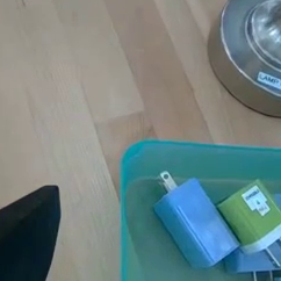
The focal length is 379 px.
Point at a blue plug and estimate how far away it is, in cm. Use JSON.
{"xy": [193, 222], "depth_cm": 25.2}
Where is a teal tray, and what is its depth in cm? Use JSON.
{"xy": [142, 164], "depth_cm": 28.1}
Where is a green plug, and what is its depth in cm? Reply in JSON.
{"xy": [259, 216], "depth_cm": 24.5}
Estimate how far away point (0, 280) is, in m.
0.072
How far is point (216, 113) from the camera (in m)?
0.339
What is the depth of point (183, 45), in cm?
35.9
